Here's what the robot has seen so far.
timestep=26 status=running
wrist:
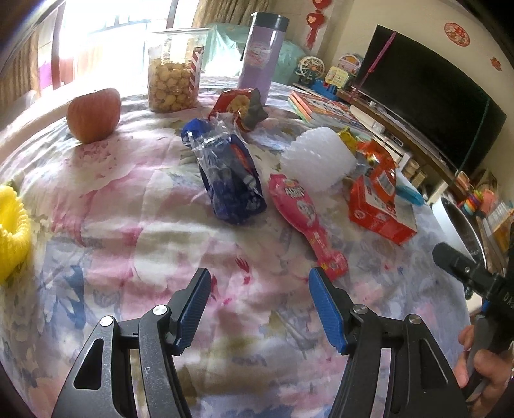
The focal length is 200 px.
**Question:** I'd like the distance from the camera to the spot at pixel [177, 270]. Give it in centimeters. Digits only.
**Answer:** 13.1

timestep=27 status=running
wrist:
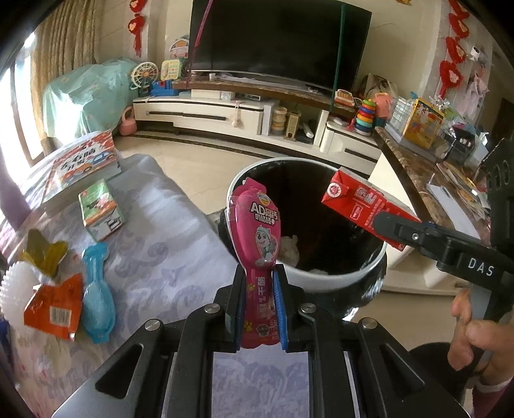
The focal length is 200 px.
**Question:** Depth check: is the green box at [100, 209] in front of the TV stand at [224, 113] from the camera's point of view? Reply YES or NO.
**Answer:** YES.

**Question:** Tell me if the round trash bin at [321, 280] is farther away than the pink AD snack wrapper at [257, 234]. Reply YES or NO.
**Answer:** YES.

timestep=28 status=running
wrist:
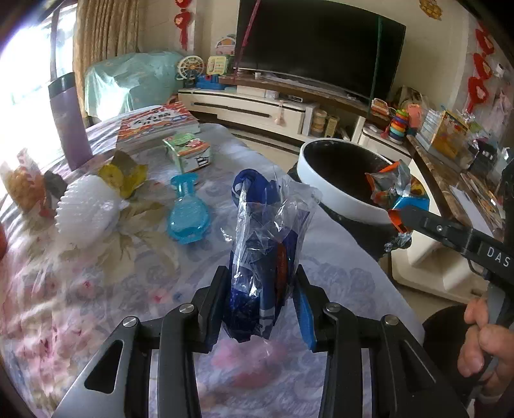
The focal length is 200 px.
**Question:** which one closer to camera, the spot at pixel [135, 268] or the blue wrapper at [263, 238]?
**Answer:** blue wrapper at [263, 238]

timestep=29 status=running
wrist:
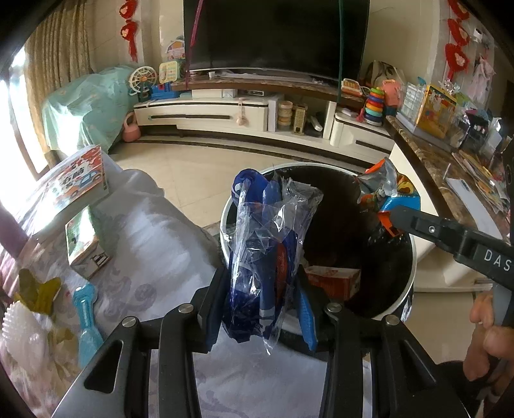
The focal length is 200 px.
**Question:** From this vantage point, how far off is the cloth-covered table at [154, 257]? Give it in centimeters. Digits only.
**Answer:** 18.0

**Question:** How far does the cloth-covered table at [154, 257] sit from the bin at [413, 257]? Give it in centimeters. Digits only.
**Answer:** 26.6

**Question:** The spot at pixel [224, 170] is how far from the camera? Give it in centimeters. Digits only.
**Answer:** 102.2

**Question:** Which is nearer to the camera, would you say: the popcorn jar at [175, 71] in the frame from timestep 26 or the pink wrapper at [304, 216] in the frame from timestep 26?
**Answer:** pink wrapper

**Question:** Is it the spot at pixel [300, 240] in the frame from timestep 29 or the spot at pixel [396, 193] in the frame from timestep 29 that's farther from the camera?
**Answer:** spot at pixel [396, 193] in the frame from timestep 29

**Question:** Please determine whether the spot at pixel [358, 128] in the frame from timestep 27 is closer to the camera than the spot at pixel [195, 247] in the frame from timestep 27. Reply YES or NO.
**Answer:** NO.

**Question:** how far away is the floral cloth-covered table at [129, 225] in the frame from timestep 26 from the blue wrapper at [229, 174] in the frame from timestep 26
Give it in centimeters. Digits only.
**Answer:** 9.3

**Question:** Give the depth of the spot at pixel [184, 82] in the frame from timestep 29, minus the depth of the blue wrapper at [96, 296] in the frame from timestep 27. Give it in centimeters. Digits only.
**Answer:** 85.1

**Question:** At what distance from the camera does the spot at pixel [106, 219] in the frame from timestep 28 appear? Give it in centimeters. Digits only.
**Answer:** 16.4

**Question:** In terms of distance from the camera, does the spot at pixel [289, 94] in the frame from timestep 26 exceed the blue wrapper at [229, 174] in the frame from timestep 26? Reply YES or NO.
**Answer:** YES.

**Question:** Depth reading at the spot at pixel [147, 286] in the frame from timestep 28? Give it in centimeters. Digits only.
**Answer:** 14.2

